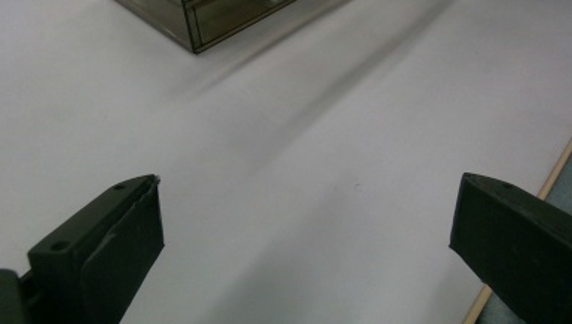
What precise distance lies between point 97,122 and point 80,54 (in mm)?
75

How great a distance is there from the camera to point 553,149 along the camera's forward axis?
19.8 cm

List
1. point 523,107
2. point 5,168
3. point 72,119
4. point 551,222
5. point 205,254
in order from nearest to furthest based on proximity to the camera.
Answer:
point 551,222 < point 205,254 < point 5,168 < point 72,119 < point 523,107

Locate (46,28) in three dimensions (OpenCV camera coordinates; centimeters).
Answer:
(-19.1, -10.6, 25.0)

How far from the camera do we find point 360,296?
0.476 feet

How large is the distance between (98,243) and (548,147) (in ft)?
0.786

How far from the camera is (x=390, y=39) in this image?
0.256m

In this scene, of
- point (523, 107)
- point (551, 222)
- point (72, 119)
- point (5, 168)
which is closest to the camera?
point (551, 222)

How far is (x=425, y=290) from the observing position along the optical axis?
148 millimetres

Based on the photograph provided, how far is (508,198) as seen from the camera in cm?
8.0

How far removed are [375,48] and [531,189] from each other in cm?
14.0

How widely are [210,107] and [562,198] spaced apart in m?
0.211

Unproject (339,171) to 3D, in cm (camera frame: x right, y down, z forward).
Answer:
(3.0, 0.6, 18.3)

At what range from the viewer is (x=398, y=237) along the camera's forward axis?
16.2 cm

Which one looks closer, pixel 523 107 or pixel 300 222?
pixel 300 222

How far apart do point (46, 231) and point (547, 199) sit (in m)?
0.266

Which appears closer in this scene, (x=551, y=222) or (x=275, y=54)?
(x=551, y=222)

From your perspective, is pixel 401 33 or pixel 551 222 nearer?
pixel 551 222

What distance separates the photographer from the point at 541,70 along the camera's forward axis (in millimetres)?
240

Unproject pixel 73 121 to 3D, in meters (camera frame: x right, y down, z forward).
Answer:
(-0.133, -0.026, 0.197)

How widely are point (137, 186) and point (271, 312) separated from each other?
3.54 inches

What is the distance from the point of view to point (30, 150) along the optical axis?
7.20 inches

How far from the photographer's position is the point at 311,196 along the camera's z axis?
17.3 centimetres
